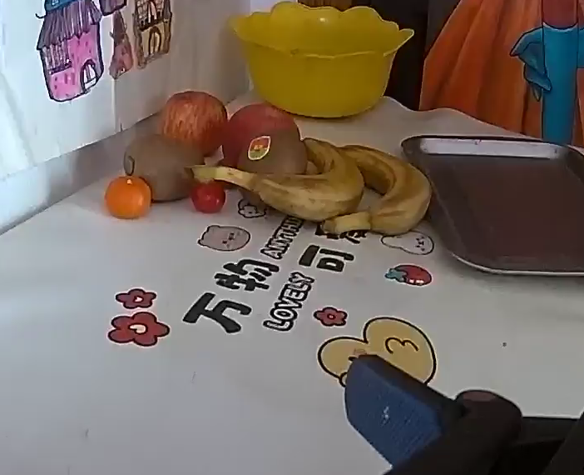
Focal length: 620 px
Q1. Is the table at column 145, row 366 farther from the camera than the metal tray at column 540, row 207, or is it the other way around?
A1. metal tray

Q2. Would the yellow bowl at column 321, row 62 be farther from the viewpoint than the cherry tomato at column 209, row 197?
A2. yes

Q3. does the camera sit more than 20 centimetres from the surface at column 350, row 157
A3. yes

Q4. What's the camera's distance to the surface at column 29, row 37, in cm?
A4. 37.8

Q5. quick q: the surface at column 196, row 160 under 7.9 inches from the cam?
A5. no

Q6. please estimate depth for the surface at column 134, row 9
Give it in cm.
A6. 50.9

